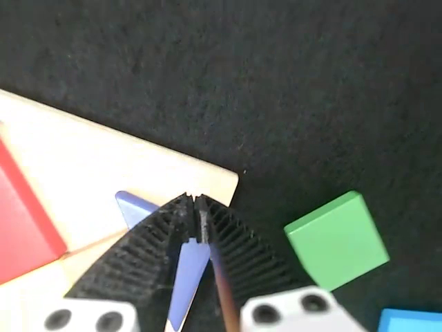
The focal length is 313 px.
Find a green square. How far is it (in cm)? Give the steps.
Location: (338, 238)
Edges: (320, 207), (356, 277)
Apparent span = √((356 − 320)² + (277 − 207)²) = 79 px
Physical span ≈ 3.6 cm
Depth = focal length × physical span ÷ apparent span = 313 × 3.6 ÷ 79 = 14.3 cm
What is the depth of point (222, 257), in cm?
9.4
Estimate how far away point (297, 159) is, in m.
0.14
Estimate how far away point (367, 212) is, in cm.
14.5
